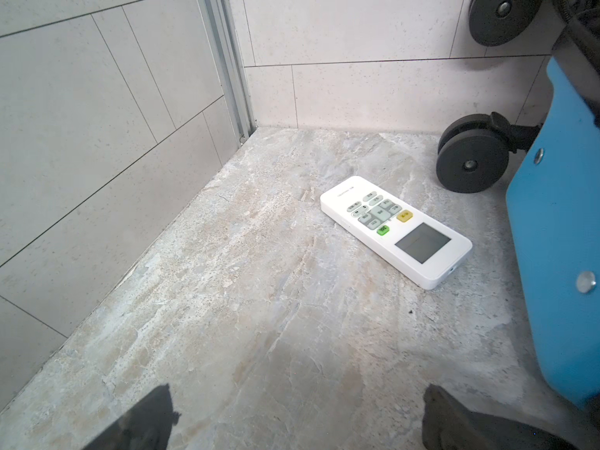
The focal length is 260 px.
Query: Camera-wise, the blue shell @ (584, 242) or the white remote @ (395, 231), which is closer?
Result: The blue shell
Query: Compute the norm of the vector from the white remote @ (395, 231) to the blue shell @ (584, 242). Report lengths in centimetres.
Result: 11.5 centimetres
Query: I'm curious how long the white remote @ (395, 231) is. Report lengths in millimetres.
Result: 134 millimetres
